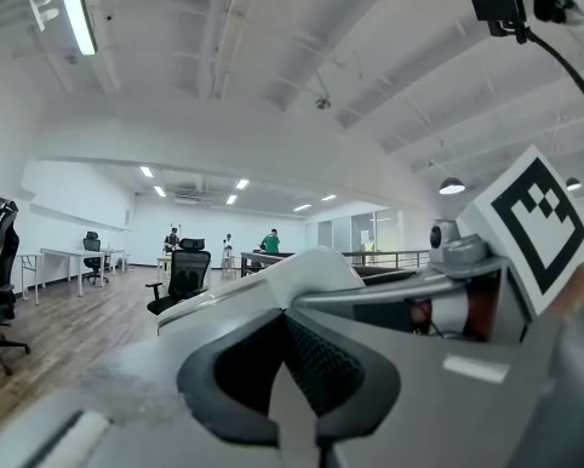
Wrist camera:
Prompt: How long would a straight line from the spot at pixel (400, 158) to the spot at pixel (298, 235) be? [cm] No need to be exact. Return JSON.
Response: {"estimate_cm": 345}

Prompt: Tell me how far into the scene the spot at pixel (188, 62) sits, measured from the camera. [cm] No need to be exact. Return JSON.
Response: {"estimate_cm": 143}

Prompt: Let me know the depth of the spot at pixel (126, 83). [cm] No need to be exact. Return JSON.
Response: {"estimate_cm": 138}

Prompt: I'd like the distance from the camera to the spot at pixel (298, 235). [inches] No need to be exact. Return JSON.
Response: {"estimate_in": 211}

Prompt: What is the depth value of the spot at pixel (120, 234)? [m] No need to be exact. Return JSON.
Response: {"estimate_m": 3.76}

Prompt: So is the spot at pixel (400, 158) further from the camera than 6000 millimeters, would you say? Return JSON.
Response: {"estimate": false}

